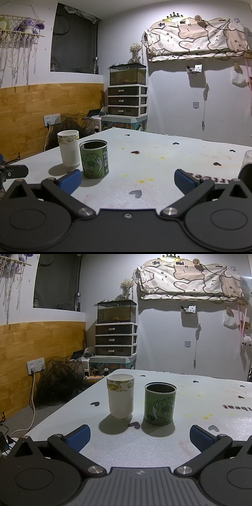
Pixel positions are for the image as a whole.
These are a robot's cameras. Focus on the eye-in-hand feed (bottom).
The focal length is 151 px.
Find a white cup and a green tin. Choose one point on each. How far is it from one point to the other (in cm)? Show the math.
White cup: at (120, 397), depth ~ 33.6 cm
Green tin: at (160, 403), depth ~ 32.3 cm
Difference in the image plane ~ 8.7 cm
Depth difference = 33.6 - 32.3 = 1.3 cm
Distance = sqrt(difference in the image plane**2 + depth difference**2) = sqrt(8.7**2 + 1.3**2) = 8.8 cm
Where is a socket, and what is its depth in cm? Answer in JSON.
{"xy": [35, 365], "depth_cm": 84.4}
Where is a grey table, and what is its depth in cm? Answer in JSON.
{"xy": [181, 445], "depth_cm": 27.7}
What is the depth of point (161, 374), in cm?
74.3
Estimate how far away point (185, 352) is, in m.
1.283
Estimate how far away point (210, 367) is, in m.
1.264
